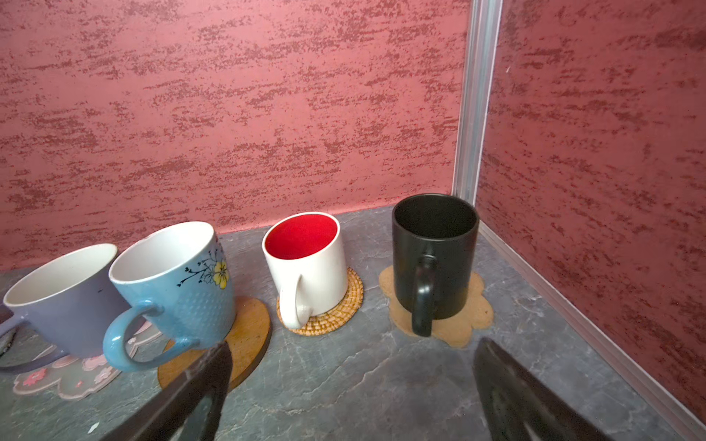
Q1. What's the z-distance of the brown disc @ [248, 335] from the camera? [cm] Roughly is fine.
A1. Somewhere near 26 cm.

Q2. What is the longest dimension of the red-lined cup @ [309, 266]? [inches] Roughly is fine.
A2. It comes to about 4 in.

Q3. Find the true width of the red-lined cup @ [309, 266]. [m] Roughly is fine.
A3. It's about 0.08 m across.

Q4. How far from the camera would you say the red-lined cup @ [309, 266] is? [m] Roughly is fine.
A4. Looks like 0.24 m.

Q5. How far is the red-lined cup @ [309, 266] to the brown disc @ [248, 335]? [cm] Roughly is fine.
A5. It's about 10 cm.

